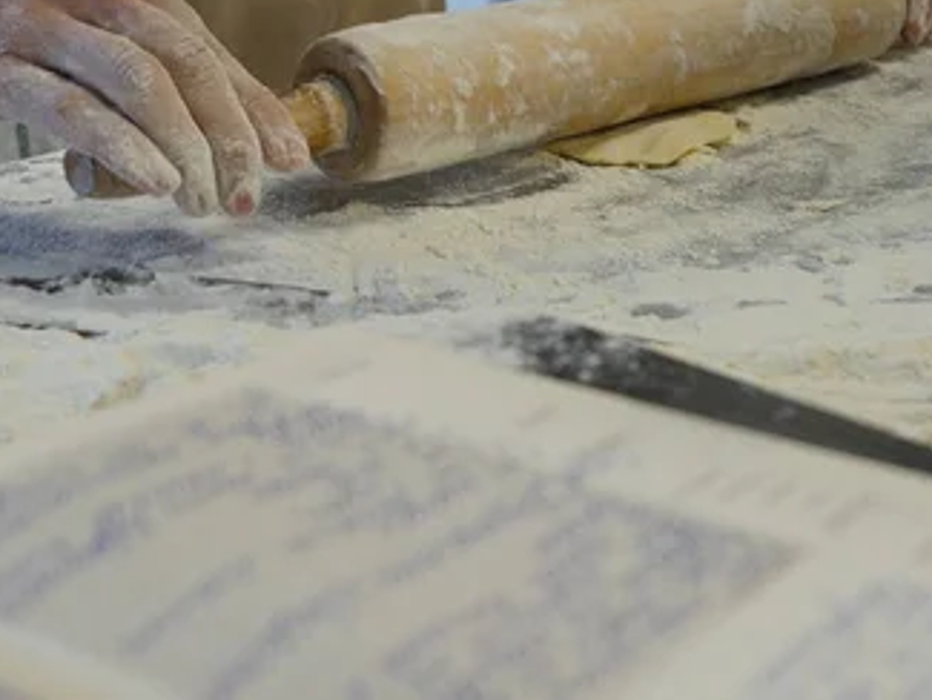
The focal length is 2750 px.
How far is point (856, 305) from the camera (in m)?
0.903
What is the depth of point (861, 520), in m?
0.732
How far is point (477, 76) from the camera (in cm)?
102.4
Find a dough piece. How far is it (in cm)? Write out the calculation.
Position in the image: (652, 139)
Edges: (554, 153), (735, 127)
Size in the image = sqrt((735 - 554)^2 + (153 - 127)^2) = 183 px
Actual size: about 7.1 cm
Distance = focal length * actual size / size in the image = 2750 * 7.1 / 183 = 106.7 cm
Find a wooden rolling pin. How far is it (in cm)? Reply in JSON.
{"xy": [574, 58], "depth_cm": 105.6}
